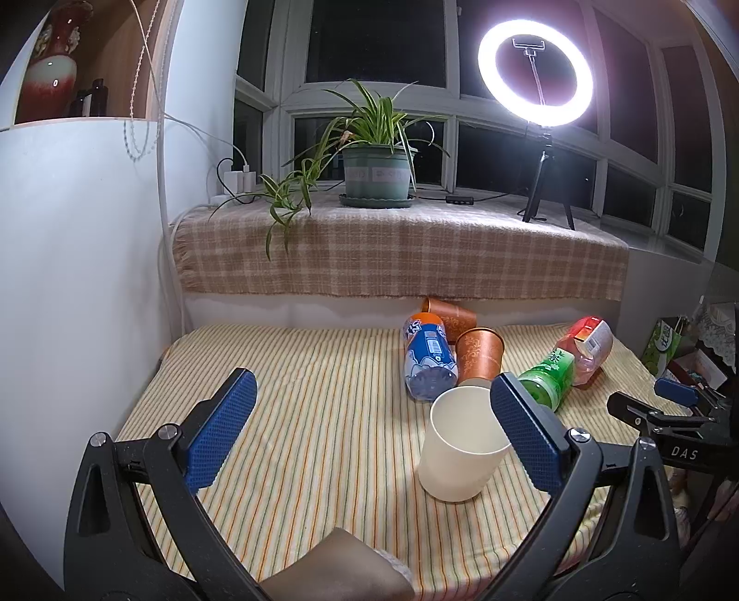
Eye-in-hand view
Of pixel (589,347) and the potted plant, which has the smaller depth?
Looks like pixel (589,347).
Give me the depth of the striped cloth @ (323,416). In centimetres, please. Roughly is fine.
Looks like 31cm.
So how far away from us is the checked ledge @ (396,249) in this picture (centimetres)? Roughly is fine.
That's 43cm.
